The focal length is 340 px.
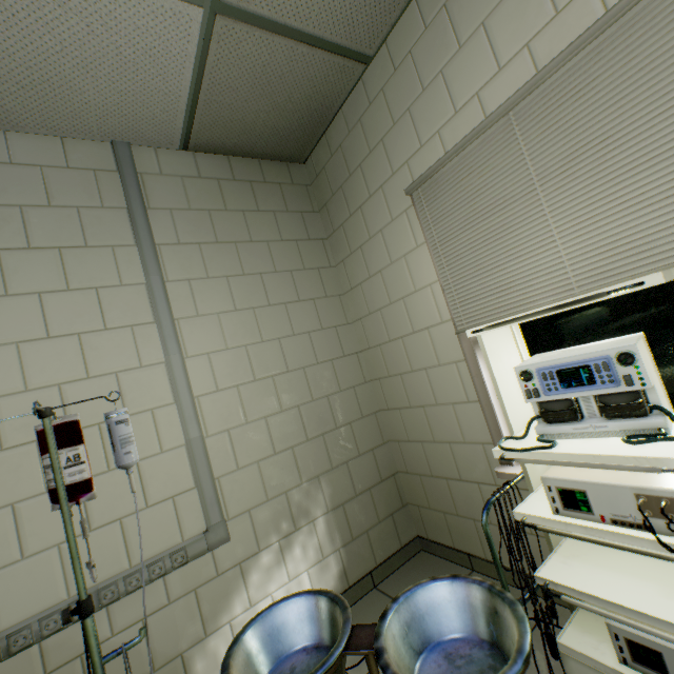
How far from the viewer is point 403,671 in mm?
868

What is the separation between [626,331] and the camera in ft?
4.74

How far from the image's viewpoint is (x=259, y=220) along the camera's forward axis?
2574 millimetres

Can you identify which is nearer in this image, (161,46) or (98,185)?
(161,46)

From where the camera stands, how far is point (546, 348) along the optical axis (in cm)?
172

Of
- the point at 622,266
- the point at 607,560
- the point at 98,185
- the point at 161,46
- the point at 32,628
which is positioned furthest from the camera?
the point at 98,185

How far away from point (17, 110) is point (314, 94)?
165cm

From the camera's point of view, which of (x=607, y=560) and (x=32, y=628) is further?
(x=32, y=628)

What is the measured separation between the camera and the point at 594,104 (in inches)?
49.7

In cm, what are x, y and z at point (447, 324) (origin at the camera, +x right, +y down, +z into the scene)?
(67, -7, 204)

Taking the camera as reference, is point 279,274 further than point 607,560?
Yes

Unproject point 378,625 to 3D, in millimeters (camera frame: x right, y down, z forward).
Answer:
(115, 795, 930)

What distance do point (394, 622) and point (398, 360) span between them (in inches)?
64.8

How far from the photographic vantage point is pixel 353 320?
2793mm

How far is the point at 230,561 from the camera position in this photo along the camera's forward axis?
1.94 metres

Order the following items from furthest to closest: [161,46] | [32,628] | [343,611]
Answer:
[161,46], [32,628], [343,611]

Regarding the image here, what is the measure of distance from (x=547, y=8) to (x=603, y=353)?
1427mm

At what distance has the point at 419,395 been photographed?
234cm

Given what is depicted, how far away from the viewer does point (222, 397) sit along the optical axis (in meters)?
2.13

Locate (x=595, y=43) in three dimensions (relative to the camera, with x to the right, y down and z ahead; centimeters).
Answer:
(94, -107, 123)

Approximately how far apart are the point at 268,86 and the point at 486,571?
331 centimetres

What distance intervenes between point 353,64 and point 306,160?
90 cm

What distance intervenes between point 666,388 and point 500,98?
4.75ft
